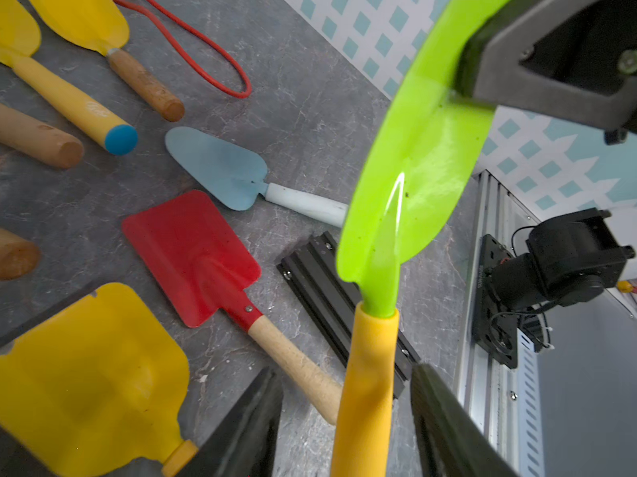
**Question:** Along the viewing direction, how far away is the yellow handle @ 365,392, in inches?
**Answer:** approximately 3.8 inches

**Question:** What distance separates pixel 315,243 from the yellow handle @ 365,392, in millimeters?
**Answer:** approximately 175 millimeters

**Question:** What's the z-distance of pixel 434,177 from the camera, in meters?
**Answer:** approximately 0.089 meters

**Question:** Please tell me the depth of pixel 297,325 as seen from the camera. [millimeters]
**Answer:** approximately 239 millimeters

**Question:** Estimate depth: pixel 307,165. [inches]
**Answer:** approximately 13.2 inches

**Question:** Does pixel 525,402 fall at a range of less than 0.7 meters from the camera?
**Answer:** yes

